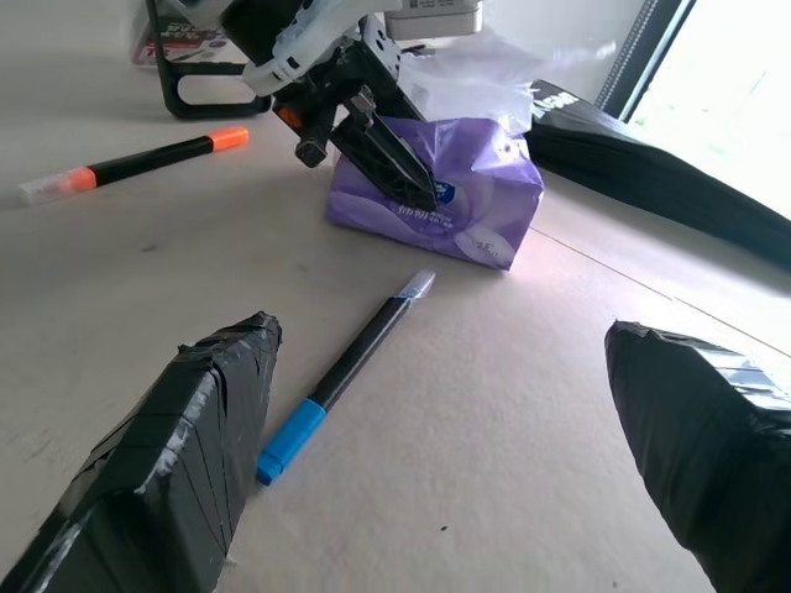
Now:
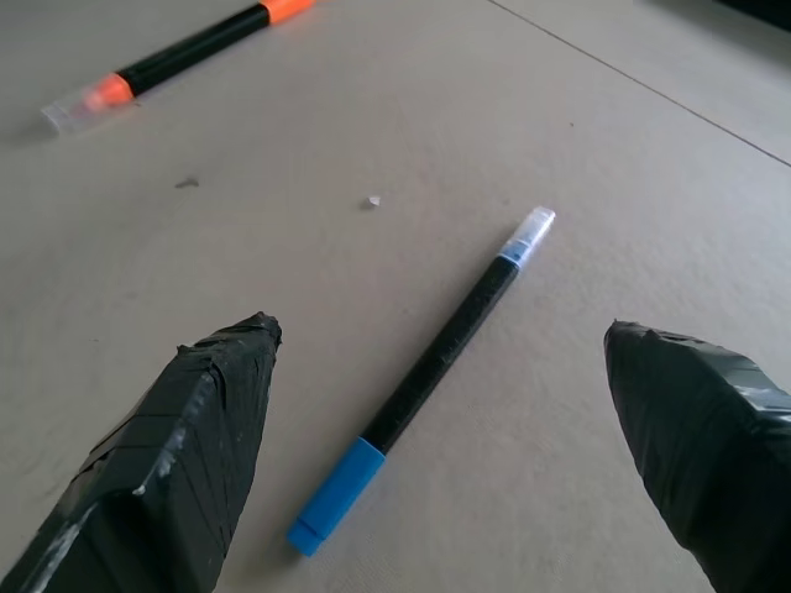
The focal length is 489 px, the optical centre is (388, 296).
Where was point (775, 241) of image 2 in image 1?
[579, 294]
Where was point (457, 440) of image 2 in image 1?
[376, 409]
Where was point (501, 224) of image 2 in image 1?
[397, 280]
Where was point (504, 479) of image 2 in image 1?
[413, 433]
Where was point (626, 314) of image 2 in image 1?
[487, 333]
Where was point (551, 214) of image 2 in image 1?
[433, 274]
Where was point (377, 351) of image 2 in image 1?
[311, 353]
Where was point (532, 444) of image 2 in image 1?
[431, 410]
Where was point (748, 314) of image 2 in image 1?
[567, 334]
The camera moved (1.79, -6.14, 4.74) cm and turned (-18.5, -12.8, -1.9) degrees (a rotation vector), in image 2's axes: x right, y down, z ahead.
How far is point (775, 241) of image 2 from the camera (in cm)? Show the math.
Same point in image 1: (579, 294)
Lens distortion: small
Without the rotation = (579, 294) rotated by (18.5, 12.8, 1.9) degrees = (740, 128)
Shift in y = 128 - 241 = -113 px
Pixels from centre = 128 - 296 = -168 px
Depth = (focal length * move down - pixels from centre * move ahead) / shift = (489 * (-6.14) - (-168) * 4.74) / (-113) = (-3002.46 - (-796.32)) / (-113) = -2206.14 / (-113) = 19.5 cm
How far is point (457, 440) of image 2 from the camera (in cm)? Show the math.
Same point in image 1: (376, 409)
Lens distortion: small
Without the rotation = (376, 409) rotated by (18.5, 12.8, 1.9) degrees = (485, 250)
Shift in y = 250 - 440 = -190 px
Pixels from centre = 250 - 296 = -46 px
Depth = (focal length * move down - pixels from centre * move ahead) / shift = (489 * (-6.14) - (-46) * 4.74) / (-190) = (-3002.46 - (-218.04)) / (-190) = -2784.42 / (-190) = 14.7 cm
